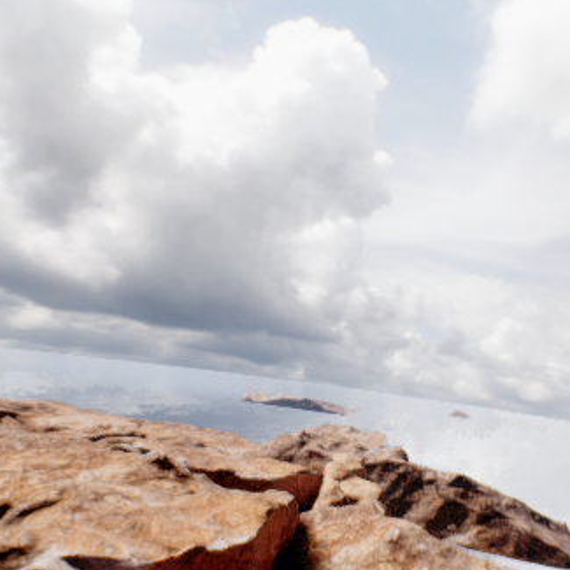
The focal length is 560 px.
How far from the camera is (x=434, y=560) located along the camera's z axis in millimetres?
51631

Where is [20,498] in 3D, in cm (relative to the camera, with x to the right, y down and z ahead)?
(-1887, 1623, 4390)

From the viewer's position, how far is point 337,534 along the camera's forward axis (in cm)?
6039

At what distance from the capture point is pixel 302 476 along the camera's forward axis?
7718 centimetres

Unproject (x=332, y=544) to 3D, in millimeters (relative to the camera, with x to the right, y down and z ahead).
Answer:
(5656, 28749, 58947)

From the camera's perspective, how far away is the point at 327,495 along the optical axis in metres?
74.1

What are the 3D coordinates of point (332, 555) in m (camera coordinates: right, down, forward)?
(5.46, 28.89, 56.87)

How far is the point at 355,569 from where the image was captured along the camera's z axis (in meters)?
53.4

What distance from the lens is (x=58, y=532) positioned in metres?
36.7

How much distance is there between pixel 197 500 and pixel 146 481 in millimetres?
12379

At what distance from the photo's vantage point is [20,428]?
8084cm

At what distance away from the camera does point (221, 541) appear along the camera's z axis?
4144 cm

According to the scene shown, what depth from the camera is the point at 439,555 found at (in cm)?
5237

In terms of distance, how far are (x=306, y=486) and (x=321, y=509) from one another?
36.8ft
